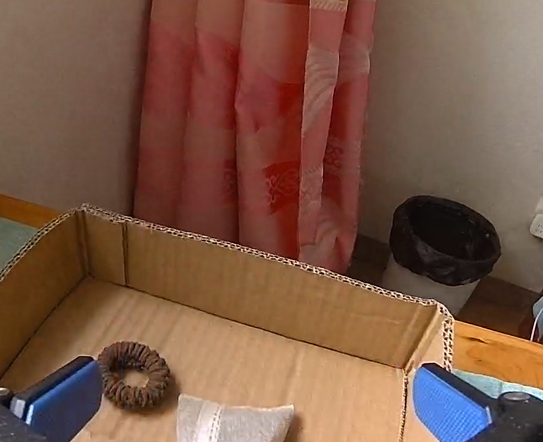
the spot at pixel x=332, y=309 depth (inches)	11.8
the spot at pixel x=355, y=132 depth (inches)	34.1
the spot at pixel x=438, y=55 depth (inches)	38.1
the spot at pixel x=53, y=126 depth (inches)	21.5
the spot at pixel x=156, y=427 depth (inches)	9.8
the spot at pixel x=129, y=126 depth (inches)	29.6
